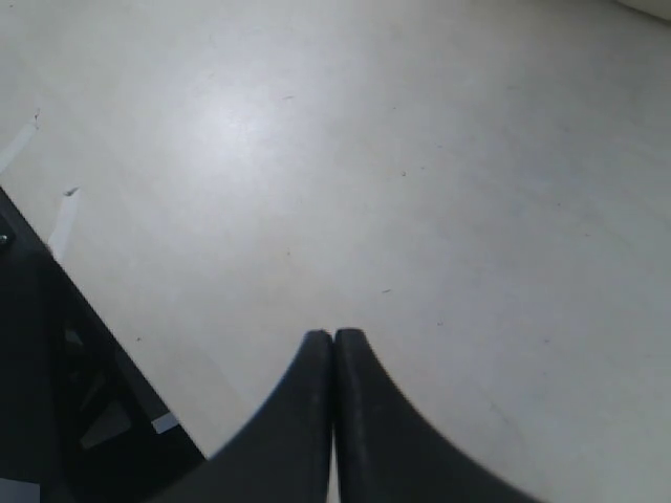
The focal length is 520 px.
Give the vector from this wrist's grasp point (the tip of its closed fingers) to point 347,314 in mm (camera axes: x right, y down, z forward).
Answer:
(10, 25, 226)

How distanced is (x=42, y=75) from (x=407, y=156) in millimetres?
401

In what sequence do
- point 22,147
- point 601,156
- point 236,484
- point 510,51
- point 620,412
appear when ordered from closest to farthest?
1. point 236,484
2. point 620,412
3. point 601,156
4. point 510,51
5. point 22,147

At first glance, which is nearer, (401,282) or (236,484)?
(236,484)

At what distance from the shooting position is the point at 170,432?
52.5 cm

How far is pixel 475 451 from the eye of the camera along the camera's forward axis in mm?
297

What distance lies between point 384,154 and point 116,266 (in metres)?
0.236

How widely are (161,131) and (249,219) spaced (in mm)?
129

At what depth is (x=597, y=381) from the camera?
0.942 feet

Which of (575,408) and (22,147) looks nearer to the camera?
(575,408)

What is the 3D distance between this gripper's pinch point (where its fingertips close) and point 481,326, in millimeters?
217

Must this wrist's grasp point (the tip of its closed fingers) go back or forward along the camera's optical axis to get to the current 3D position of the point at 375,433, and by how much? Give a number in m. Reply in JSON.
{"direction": "back", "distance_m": 0.045}

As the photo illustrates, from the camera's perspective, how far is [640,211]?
305mm

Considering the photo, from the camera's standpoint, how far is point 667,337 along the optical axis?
0.282m

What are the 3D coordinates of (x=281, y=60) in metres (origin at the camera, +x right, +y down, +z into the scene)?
(-0.043, -0.141, 0.432)

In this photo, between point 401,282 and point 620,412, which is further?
point 401,282

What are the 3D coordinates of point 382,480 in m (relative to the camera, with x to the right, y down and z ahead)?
(0.006, 0.030, 0.062)

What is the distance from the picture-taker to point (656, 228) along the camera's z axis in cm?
30.0

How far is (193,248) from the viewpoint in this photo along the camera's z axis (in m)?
0.405

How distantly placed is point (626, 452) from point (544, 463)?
4.1 cm

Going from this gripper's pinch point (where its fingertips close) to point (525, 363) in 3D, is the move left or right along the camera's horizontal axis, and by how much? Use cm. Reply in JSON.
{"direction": "right", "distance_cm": 11.2}

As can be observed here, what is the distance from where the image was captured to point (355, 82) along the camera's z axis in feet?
1.312

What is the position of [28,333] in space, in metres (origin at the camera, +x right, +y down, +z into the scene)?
(-0.253, 0.086, 0.434)

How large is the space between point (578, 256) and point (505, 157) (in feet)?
0.256

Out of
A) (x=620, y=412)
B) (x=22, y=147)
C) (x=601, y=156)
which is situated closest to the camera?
(x=620, y=412)

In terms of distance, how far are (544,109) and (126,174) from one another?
33.9 cm

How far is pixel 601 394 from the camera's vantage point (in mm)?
285
